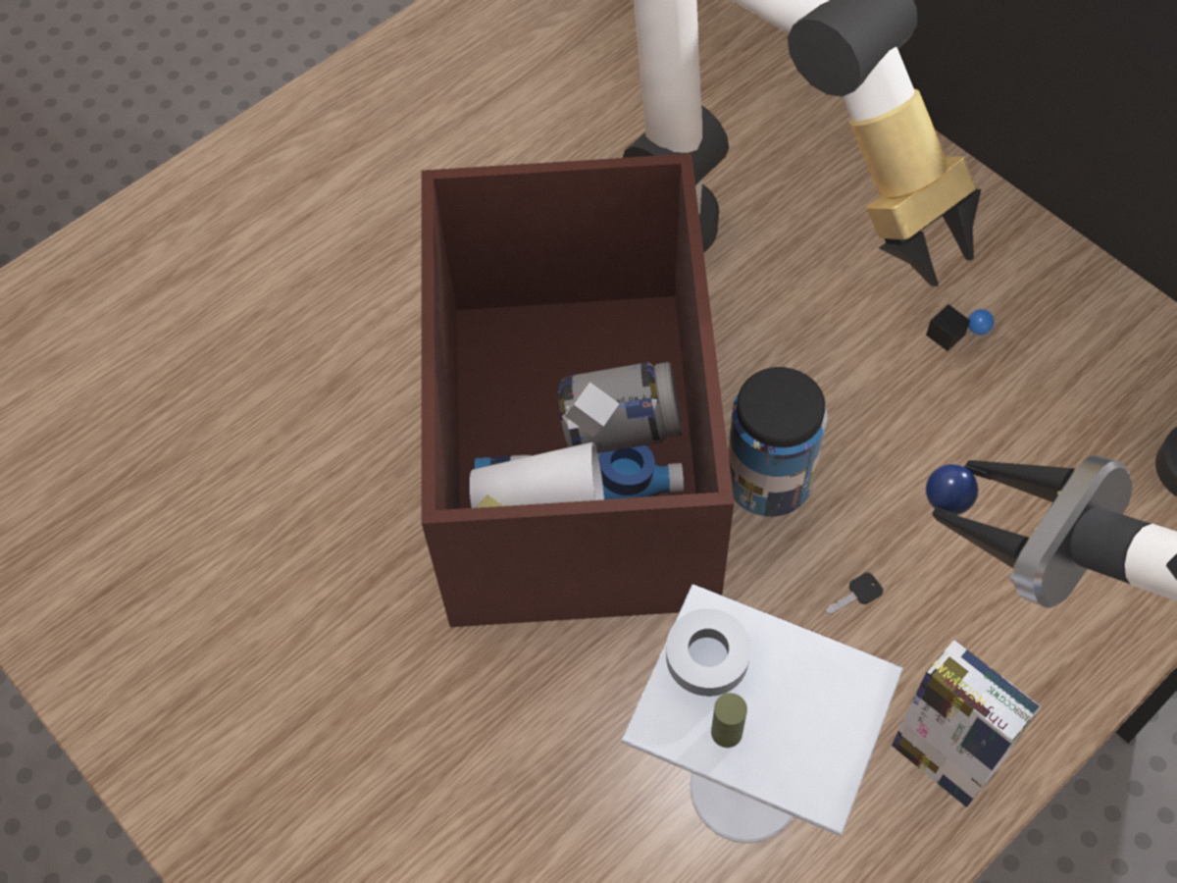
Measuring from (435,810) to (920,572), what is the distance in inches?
20.21

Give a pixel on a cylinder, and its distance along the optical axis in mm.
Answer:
(729, 720), 1068 mm

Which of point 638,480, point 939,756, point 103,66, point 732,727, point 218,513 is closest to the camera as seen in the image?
point 732,727

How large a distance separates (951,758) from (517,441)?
53.1 centimetres

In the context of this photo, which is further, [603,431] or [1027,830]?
[1027,830]

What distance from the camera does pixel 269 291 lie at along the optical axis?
5.288ft

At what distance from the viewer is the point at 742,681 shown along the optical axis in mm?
1139

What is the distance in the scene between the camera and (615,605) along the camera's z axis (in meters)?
1.385

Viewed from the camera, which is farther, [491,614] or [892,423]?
[892,423]

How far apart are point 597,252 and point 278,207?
40.1 centimetres

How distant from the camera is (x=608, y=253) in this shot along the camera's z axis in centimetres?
151.8

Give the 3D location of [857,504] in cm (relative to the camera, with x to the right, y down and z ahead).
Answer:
(26.8, 6.3, 146.2)

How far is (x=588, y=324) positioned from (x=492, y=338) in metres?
0.103

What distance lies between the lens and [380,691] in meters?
1.376

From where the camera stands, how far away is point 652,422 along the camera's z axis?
4.406 ft

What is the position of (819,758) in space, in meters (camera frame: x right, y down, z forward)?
(0.174, 0.239, 1.106)

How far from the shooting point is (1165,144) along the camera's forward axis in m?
1.448

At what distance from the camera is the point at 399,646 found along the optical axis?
4.589 ft
